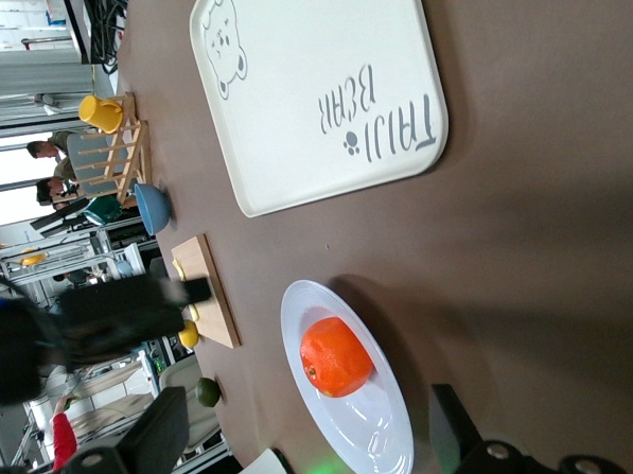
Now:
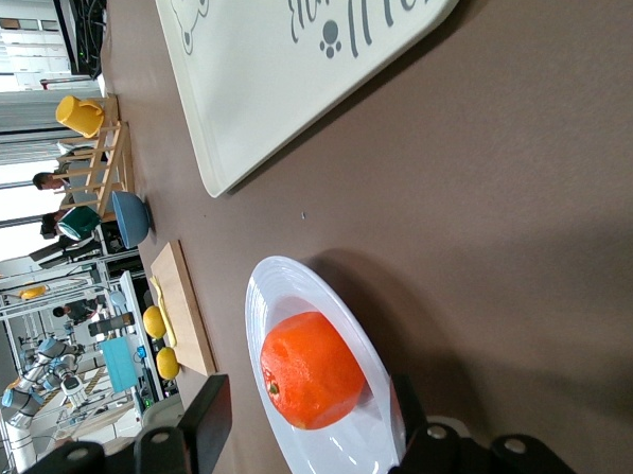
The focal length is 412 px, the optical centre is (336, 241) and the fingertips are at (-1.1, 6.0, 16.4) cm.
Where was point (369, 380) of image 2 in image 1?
[377, 368]
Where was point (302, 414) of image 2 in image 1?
[332, 388]
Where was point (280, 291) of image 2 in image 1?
[311, 302]
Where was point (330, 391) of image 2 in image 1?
[350, 374]
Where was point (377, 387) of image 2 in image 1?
[382, 371]
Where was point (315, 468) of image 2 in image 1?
[336, 422]
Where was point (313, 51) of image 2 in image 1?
[338, 145]
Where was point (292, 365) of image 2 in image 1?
[325, 357]
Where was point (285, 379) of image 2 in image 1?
[320, 365]
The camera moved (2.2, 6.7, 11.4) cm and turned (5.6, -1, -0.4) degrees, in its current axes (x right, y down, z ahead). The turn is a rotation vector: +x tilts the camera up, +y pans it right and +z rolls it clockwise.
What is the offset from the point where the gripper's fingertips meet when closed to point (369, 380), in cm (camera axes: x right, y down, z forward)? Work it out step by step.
Match in image 1: (377, 368)
Lens distortion: small
With the camera's turn undone = (377, 368) rotated by (-5.6, 1, 0.4) degrees = (385, 414)
Shift in y = 414 - 380 = 34 px
Pixels from centre = 414 - 241 = 173 px
Depth = (focal length * move down - pixels from centre * move ahead) / shift = (412 * 6.7 - 173 * 11.4) / 34 = (2760.4 - 1972.2) / 34 = 788.2 / 34 = 23.2 cm
Right of the camera = (x - centre x) * depth / focal length = (369 - 336) * 23.2 / 412 = 1.9 cm
Down from the camera = (y - centre y) * depth / focal length = (380 - 241) * 23.2 / 412 = 7.8 cm
Offset = (right, down, depth) - fingertips = (1.9, 7.8, 23.2) - (-1.1, 6.0, 16.4) = (3.0, 1.8, 6.8) cm
If I closed now, would that point be between the fingertips? no
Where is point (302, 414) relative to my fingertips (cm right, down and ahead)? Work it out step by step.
Match in image 1: (332, 388)
Lens distortion: small
With the camera's turn undone = (332, 388) rotated by (-5.6, 1, 0.4) degrees = (338, 435)
Shift in x = 338 - 302 = 36 px
Pixels from centre = 338 - 336 = 2 px
Depth = (focal length * move right - pixels from centre * move ahead) / shift = (412 * 2.2 - 2 * 11.4) / 36 = (906.4 - 22.8) / 36 = 883.6 / 36 = 24.5 cm
Right of the camera = (x - centre x) * depth / focal length = (302 - 336) * 24.5 / 412 = -2.0 cm
Down from the camera = (y - centre y) * depth / focal length = (414 - 241) * 24.5 / 412 = 10.3 cm
Offset = (right, down, depth) - fingertips = (-2.0, 10.3, 24.5) - (-1.1, 6.0, 16.4) = (-0.9, 4.3, 8.1) cm
If I closed now, would that point be between the fingertips? no
